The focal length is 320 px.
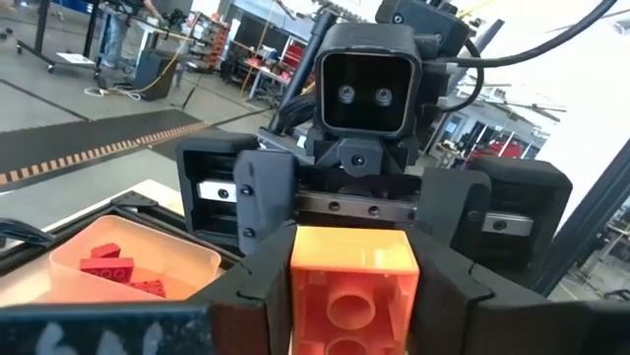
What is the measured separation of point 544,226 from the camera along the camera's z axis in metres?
0.14

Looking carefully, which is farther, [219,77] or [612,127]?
[219,77]

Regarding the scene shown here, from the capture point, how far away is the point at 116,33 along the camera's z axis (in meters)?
3.82

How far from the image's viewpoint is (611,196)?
462 millimetres

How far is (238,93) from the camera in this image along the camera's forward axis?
17.641 ft

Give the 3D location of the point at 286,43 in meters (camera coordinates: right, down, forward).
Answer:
(-0.494, -2.182, 5.077)

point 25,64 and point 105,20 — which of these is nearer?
point 25,64

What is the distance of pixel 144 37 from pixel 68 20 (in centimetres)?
97.5

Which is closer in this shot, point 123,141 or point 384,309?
point 384,309

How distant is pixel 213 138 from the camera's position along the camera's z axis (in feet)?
0.53

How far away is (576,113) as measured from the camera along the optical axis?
3.44m

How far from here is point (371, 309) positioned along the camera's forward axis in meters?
0.08

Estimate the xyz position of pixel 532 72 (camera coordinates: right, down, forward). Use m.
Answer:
(2.882, -1.454, 4.245)

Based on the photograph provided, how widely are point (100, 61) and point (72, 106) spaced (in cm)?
127.2

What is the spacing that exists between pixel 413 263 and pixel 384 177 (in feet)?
0.28

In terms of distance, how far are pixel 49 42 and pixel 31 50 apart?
32.4 cm

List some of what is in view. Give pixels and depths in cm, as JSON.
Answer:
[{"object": "pale orange tray", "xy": [187, 258], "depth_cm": 51.9}]

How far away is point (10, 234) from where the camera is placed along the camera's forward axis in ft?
1.38
